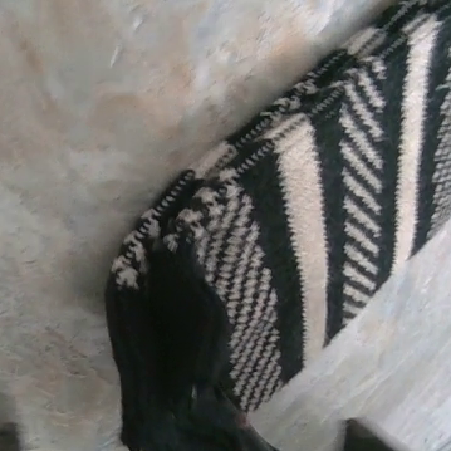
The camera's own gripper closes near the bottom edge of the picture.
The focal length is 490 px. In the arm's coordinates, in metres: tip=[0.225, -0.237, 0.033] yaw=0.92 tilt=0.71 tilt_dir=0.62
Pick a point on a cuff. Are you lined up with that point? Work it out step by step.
Cuff: at (182, 437)
Going straight down, the gripper lands at: (150, 415)
Error right in the picture ~ 0.005 m
Error up in the picture ~ -0.009 m
Picture right, in the arm's axes = (cos(yaw), sin(yaw)) = (cos(0.92), sin(0.92)) = (0.606, 0.796)
Picture up, in the arm's axes = (-sin(yaw), cos(yaw)) = (-0.796, 0.606)
Move = error right * picture right + error up * picture up = 0.005 * (0.606, 0.796) + (-0.009) * (-0.796, 0.606) = (0.010, -0.001) m
Target = tip + move = (0.225, -0.237) + (0.010, -0.001) = (0.235, -0.238) m
Length of the move = sqrt(0.010**2 + (-0.001)**2) = 0.010 m
Lined up (within 0.02 m)? 0.010 < 0.02, so yes
